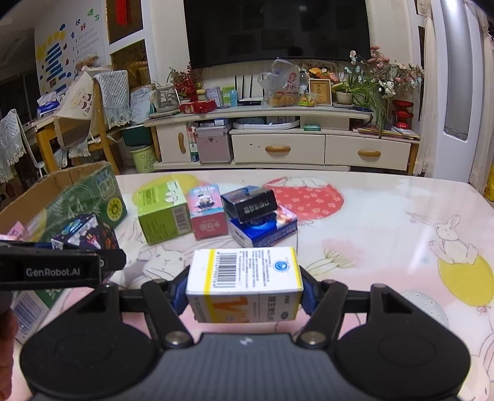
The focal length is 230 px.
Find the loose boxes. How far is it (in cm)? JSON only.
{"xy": [216, 212], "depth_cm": 26.7}
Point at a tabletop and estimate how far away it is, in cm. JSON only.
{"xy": [385, 222], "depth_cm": 26.8}
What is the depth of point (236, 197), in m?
0.260
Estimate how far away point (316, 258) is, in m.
0.236
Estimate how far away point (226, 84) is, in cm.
131.3
